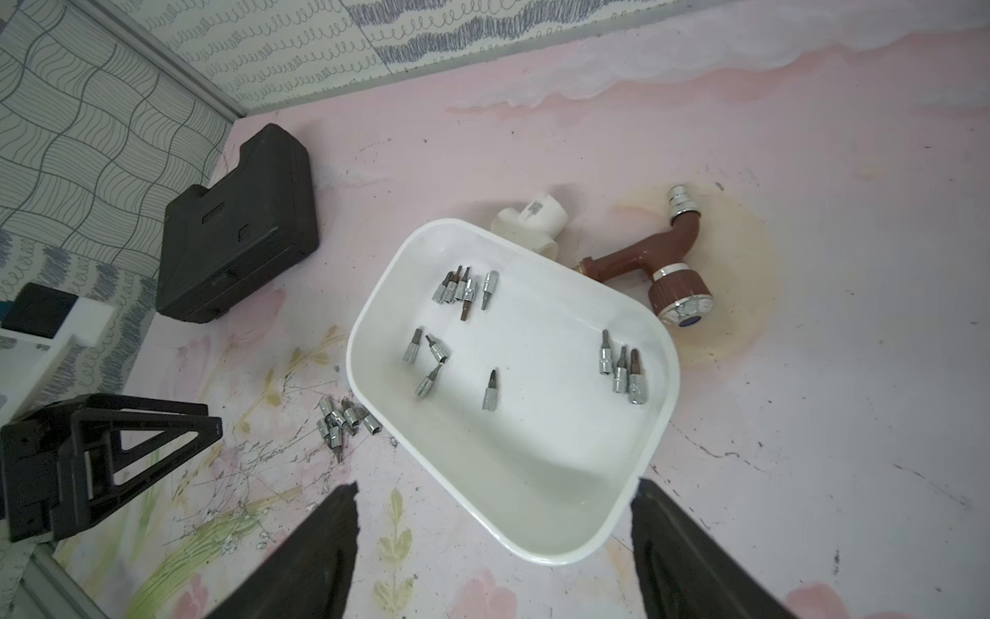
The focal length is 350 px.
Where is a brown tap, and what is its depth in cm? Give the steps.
Position in the image: (642, 257)
Endpoints: (640, 241), (702, 318)
Span in pixels = √((702 − 640)² + (318 − 241)²) = 99 px
Physical span ≈ 7.1 cm
Distance from the camera = focal length × physical span / span in pixels = 350 × 7.1 / 99 = 25.1 cm
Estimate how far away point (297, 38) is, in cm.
51.7
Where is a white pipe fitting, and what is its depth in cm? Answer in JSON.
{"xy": [530, 219], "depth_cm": 30.6}
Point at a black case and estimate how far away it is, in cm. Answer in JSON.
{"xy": [235, 230], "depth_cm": 43.5}
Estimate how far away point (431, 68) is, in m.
0.502
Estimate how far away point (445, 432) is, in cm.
30.6
